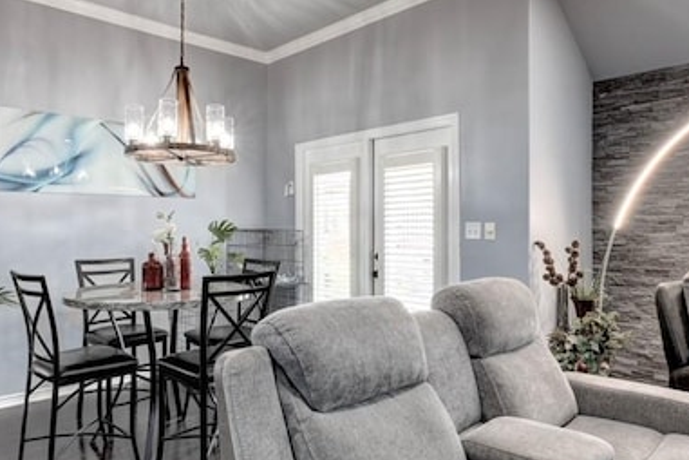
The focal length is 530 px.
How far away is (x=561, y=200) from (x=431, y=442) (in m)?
2.72

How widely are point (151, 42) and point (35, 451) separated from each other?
3269 millimetres

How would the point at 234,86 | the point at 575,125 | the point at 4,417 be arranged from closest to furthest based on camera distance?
the point at 4,417 < the point at 575,125 < the point at 234,86

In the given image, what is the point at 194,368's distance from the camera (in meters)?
2.74

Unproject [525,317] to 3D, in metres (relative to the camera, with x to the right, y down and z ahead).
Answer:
(0.76, 0.37, 2.29)

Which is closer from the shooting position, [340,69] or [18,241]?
[18,241]

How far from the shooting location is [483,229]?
12.2ft

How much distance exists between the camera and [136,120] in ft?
10.0

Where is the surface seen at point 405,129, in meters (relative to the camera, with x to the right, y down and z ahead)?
(0.47, -0.80, 4.21)

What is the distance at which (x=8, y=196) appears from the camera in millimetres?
3674

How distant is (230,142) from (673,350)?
2.71 metres

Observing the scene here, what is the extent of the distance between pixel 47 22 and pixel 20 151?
3.37 ft

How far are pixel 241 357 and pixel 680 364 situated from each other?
2.45 meters

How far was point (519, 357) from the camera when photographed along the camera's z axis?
2.19 m

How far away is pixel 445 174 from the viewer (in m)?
3.99

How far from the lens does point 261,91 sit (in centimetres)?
540

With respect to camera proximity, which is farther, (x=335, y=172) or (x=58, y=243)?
(x=335, y=172)

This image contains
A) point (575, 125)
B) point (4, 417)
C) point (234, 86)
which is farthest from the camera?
point (234, 86)

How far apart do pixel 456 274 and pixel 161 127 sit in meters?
2.26

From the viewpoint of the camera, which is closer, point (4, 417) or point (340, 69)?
point (4, 417)

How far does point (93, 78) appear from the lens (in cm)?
412

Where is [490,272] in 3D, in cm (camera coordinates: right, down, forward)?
(99, 29, 367)

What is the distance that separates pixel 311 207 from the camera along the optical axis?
5027mm
